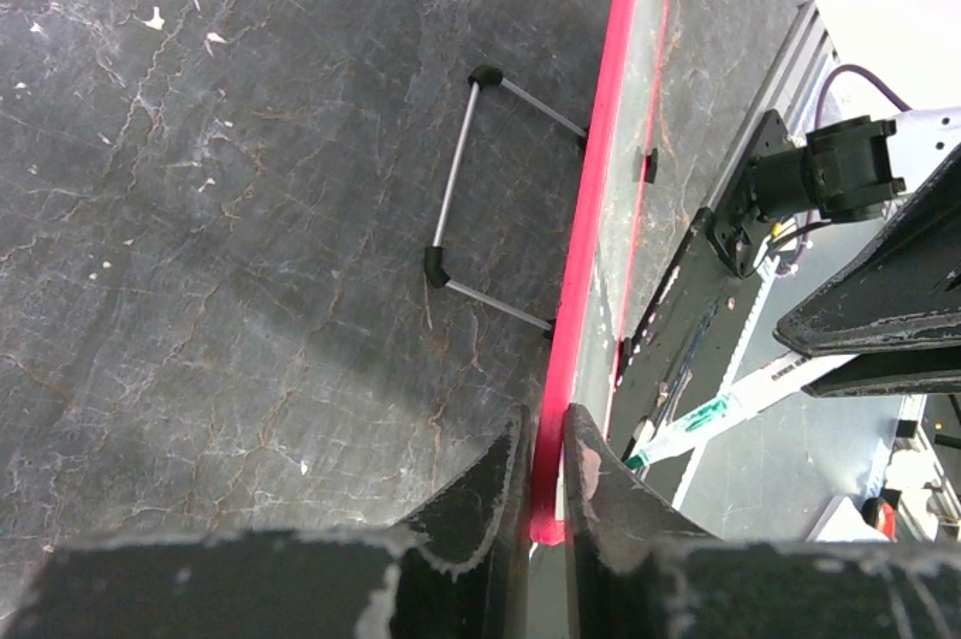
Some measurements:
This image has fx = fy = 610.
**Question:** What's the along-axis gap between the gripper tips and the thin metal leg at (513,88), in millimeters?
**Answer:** About 326 mm.

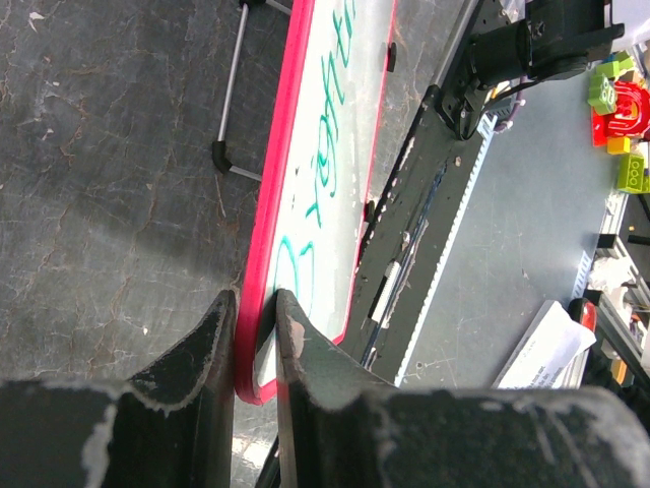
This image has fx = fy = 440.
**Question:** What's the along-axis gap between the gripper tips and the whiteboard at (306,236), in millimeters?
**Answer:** About 31 mm.

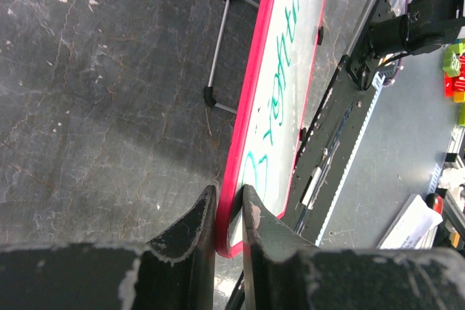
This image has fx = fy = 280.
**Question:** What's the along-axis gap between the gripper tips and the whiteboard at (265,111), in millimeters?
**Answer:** About 42 mm.

